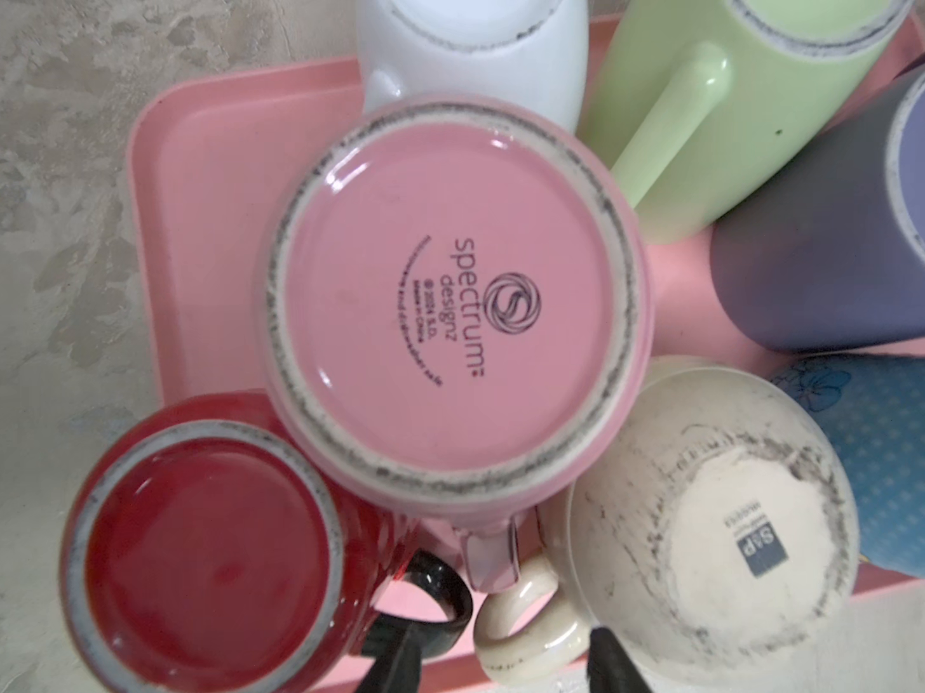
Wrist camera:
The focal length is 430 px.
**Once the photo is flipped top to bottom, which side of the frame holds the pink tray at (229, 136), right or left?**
Left

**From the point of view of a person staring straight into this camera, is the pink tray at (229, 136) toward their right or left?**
Right

